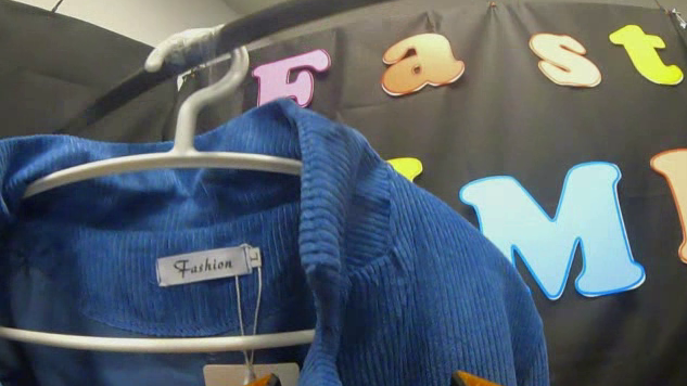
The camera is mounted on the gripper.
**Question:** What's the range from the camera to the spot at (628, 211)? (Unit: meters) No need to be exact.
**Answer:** 0.54 metres

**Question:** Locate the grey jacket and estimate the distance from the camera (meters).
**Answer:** Not visible

